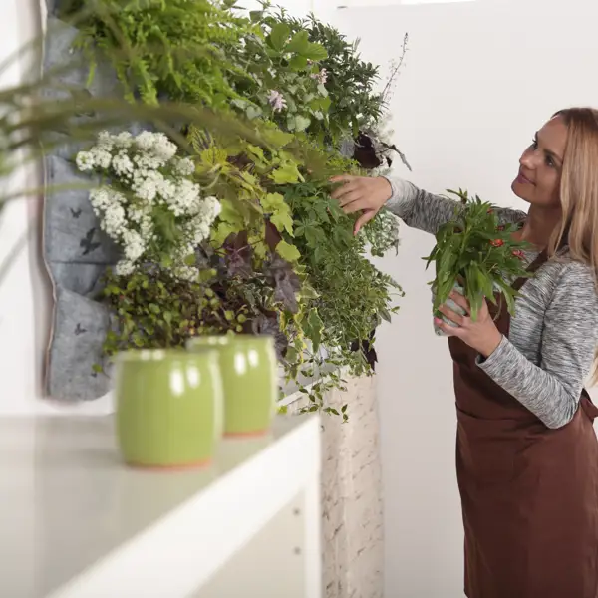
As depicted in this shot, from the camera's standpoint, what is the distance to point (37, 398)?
1.27 m

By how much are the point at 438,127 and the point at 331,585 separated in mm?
1785

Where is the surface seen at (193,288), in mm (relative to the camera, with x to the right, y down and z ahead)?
(-166, -17, 1337)

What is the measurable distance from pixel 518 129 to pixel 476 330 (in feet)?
4.61

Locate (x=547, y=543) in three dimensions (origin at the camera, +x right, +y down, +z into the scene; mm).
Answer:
(698, 687, 2379)

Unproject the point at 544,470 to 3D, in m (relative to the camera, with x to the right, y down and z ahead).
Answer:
(0.69, 0.48, 2.38)

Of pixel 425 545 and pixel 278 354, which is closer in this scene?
pixel 278 354

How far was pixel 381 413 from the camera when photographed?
353cm

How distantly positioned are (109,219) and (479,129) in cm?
238

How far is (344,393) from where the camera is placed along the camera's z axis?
9.68 ft

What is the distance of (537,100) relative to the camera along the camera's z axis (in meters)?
3.26

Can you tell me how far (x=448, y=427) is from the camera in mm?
3465

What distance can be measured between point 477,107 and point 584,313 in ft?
4.50

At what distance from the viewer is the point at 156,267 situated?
134 cm

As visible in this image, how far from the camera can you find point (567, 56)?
322 cm

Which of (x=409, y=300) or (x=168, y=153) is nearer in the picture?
(x=168, y=153)

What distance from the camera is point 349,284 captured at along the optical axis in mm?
1979

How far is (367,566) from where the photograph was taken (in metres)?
3.27

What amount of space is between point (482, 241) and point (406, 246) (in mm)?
1316

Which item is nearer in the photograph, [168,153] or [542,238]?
[168,153]

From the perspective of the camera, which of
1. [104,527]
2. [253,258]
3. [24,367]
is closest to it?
[104,527]

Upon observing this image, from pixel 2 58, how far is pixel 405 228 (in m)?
2.37

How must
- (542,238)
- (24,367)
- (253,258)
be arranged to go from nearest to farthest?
1. (24,367)
2. (253,258)
3. (542,238)
